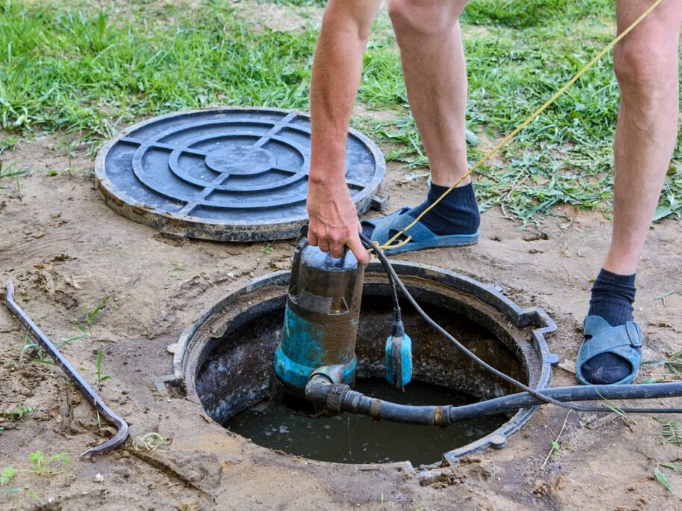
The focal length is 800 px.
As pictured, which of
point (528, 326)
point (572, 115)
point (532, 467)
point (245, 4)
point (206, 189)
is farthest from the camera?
point (245, 4)

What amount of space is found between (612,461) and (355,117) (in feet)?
7.86

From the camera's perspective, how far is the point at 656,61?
226cm

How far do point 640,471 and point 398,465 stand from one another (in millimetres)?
621

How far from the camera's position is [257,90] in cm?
424

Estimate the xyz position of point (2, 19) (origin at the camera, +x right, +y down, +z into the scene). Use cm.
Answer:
(-200, -140, 472)

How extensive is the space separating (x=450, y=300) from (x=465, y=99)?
74 cm

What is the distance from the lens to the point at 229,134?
12.0 feet

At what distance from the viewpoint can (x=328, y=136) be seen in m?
2.07

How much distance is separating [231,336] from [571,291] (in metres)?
1.22

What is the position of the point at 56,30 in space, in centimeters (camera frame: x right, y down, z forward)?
(-169, -134, 475)

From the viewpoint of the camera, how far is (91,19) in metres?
4.89

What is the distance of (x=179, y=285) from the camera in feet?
9.19

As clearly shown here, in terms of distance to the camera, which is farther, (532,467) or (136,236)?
(136,236)

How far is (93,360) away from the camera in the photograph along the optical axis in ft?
7.98

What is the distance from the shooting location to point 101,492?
195cm

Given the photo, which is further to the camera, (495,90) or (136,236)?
(495,90)

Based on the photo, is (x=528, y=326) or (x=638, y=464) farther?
(x=528, y=326)

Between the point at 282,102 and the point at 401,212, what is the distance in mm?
1307

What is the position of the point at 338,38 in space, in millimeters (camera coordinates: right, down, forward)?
(-8, -542, 2000)

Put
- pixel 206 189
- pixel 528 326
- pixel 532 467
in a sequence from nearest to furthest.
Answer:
pixel 532 467
pixel 528 326
pixel 206 189

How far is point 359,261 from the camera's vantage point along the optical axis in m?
2.18

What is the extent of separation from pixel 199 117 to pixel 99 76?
0.79 metres
